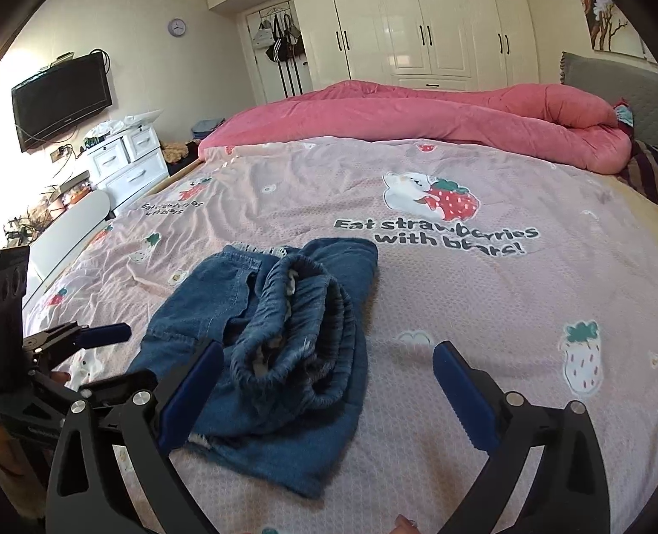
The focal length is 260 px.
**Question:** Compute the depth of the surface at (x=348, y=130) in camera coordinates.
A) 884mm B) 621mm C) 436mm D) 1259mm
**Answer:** B)

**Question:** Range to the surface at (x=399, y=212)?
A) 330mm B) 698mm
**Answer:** A)

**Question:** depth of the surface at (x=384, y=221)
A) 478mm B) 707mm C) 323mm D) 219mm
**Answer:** C)

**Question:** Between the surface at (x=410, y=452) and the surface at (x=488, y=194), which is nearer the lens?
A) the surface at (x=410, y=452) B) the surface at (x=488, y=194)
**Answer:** A)

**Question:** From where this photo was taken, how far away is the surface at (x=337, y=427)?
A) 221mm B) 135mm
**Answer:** B)

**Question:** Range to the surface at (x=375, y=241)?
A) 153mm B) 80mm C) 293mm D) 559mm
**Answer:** C)

